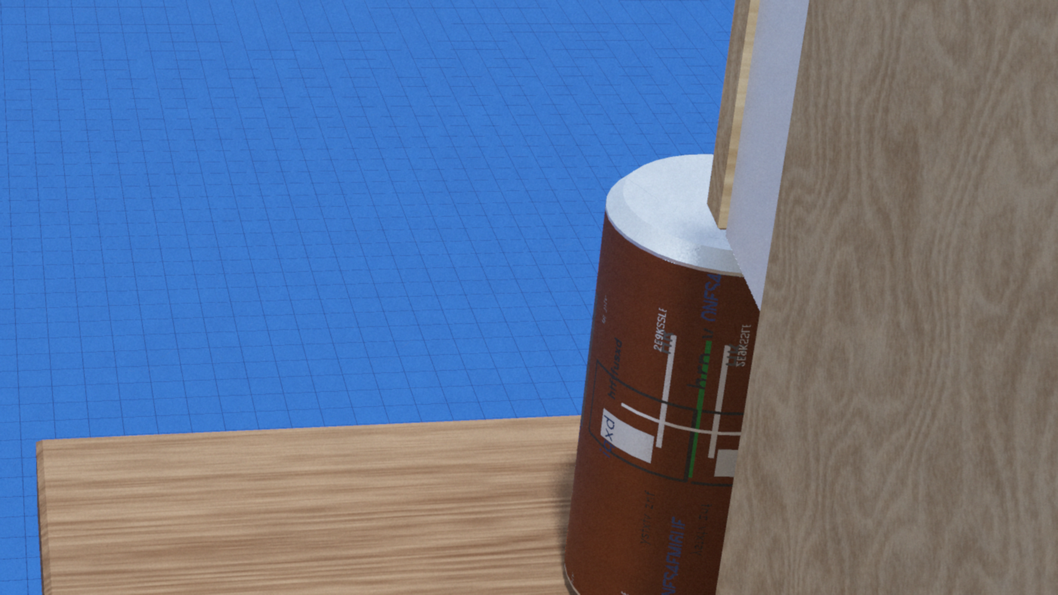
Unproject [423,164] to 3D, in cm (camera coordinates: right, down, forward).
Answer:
(-13.4, -16.9, 275.6)

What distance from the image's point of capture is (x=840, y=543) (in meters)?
0.337

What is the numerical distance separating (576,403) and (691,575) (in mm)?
1687

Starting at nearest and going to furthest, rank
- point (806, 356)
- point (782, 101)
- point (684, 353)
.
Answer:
1. point (806, 356)
2. point (782, 101)
3. point (684, 353)

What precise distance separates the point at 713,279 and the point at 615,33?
2713 millimetres

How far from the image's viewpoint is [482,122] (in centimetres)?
289.0

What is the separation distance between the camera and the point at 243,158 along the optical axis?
2726mm

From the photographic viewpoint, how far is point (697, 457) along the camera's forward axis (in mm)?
563

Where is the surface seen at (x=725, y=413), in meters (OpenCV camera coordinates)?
(0.050, 0.030, 0.557)

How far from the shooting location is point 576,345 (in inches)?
93.60

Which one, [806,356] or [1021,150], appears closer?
[1021,150]

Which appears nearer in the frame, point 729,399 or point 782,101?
point 782,101

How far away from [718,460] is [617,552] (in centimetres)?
4.3

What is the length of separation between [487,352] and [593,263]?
0.853 ft

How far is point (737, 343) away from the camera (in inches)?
21.54

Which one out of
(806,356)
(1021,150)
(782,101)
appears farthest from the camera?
(782,101)

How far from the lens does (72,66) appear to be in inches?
115.61

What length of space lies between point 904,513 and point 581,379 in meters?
2.007

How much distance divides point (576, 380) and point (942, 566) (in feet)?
6.626

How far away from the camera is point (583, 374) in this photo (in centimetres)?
232.3

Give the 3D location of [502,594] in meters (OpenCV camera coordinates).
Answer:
(-0.008, 0.084, 0.610)

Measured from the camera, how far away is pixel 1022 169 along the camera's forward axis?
26.6cm
